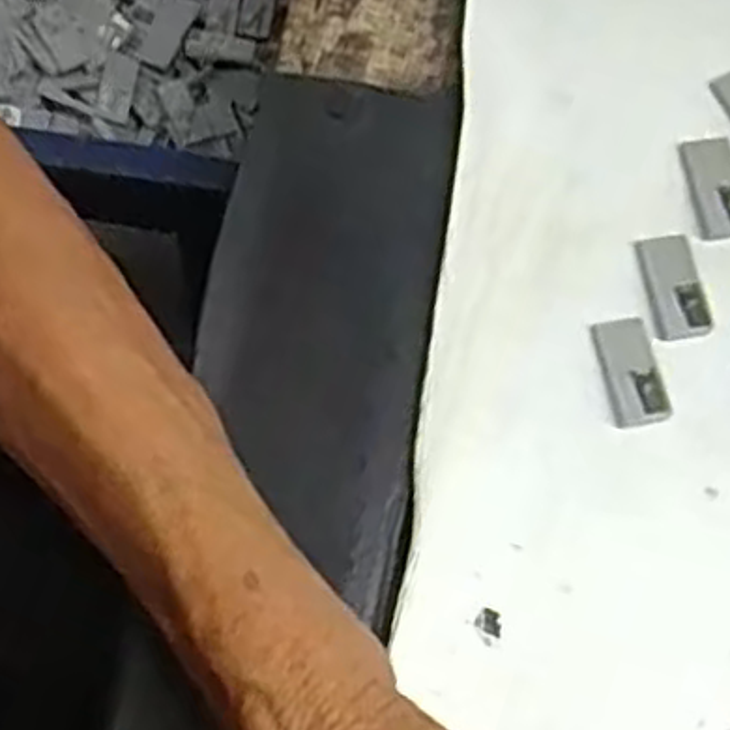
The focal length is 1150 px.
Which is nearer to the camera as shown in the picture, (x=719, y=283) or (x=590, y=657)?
(x=590, y=657)

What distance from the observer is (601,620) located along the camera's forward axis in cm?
28.6

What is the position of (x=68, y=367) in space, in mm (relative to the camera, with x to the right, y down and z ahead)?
(-63, 1, 240)

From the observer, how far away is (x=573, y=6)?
34.0cm

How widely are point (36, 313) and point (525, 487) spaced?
12.6 cm

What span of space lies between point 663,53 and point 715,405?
0.103m

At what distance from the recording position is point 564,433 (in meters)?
0.296

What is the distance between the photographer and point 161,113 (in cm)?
49.4

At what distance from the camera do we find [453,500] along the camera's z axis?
0.282 metres

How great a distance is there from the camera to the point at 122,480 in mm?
230

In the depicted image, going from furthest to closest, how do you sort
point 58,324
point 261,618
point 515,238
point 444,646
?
1. point 515,238
2. point 444,646
3. point 58,324
4. point 261,618

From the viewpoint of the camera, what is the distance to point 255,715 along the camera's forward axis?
20.7 centimetres

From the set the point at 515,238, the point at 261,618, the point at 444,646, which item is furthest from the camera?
the point at 515,238

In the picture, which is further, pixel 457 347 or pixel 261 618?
pixel 457 347

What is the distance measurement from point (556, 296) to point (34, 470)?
0.140 meters

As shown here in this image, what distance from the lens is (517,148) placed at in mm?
314

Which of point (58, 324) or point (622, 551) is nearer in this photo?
point (58, 324)

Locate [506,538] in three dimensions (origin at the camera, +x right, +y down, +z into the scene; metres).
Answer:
(0.035, 0.043, 0.286)

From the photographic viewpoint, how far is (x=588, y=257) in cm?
31.3

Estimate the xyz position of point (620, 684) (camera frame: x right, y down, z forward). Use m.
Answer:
(0.062, 0.078, 0.282)

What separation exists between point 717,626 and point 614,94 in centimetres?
14.6

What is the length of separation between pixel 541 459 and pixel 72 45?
308 mm

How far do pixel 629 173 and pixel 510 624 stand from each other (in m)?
0.127
